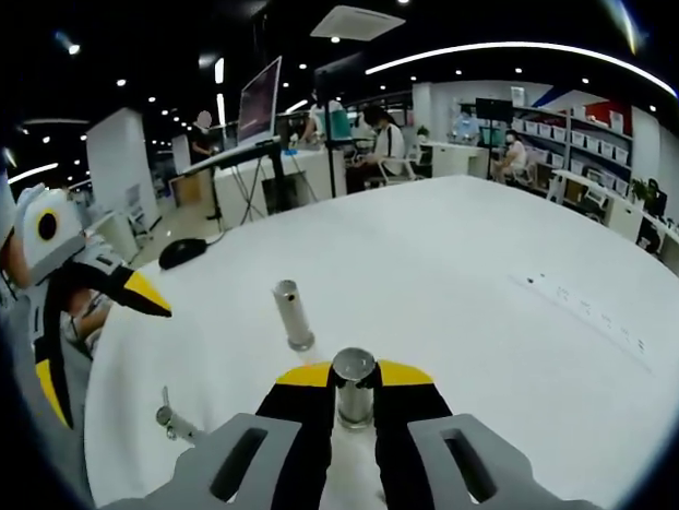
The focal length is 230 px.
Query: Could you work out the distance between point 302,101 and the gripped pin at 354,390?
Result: Close to 5.73 meters.
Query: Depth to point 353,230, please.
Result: Depth: 0.41 meters.
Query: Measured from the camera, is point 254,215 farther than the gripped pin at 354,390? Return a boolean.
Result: True
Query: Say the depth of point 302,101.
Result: Point 302,101 sits about 4.45 meters away.
